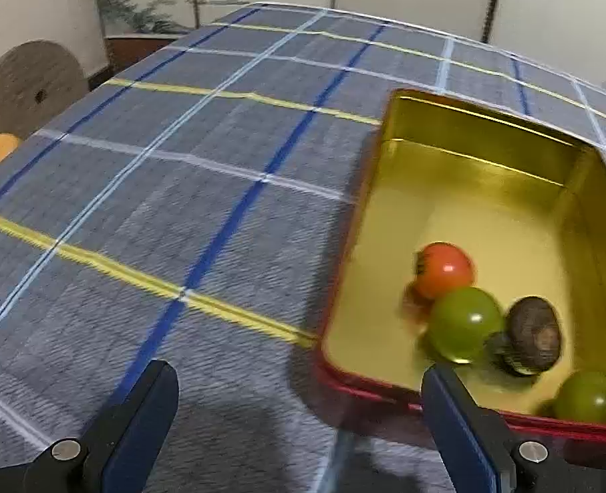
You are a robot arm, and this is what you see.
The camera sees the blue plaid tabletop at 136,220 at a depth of 256 mm.
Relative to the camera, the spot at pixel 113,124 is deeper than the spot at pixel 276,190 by 63 mm.
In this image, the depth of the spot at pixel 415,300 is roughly 219 mm.
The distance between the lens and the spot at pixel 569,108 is 425 mm.
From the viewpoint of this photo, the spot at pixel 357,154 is 312 mm away.
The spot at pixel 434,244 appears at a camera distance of 210 mm.
